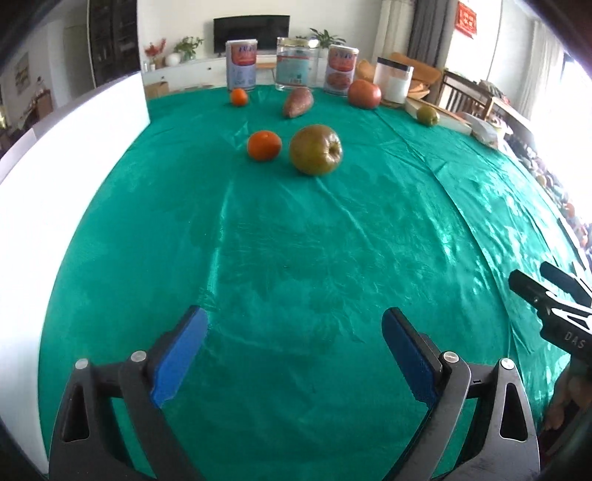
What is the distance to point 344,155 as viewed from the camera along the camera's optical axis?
0.795 feet

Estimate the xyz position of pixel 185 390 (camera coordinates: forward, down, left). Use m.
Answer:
(0.093, 0.076, 0.057)

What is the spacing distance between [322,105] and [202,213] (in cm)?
32.0

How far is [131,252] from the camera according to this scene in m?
0.14

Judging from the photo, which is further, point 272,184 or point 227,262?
point 272,184

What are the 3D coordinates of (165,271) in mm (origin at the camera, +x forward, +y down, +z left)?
(136, 18, 86)

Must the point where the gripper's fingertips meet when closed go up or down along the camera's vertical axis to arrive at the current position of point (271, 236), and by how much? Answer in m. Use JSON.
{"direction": "up", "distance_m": 0.041}

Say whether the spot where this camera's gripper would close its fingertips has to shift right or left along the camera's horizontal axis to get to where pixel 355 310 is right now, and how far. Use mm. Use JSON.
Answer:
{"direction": "right", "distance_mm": 38}

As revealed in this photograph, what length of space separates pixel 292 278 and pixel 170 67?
305.9 cm

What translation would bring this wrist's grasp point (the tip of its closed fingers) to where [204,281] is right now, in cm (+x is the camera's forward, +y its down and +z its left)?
(0.4, -1.2, 5.6)

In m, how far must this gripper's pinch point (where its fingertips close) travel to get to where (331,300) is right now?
0.02

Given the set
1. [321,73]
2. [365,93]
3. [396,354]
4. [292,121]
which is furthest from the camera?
[321,73]

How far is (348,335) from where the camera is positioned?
121 mm

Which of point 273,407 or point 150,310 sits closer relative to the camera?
point 273,407

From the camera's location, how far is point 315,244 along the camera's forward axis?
160 millimetres

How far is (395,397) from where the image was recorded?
0.10m

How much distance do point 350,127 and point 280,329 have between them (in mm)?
301

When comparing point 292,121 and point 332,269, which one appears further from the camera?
point 292,121

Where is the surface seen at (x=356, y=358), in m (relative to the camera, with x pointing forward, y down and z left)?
(0.113, 0.063, -0.035)

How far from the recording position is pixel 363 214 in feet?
0.60

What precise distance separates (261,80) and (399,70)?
2.45 metres

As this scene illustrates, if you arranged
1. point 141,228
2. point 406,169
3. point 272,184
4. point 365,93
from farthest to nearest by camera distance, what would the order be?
point 365,93 → point 406,169 → point 272,184 → point 141,228

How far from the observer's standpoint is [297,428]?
8.7cm

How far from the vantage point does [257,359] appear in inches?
4.29

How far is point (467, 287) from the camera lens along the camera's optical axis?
14.4 centimetres

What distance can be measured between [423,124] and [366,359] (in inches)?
18.77

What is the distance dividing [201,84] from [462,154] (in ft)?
9.33
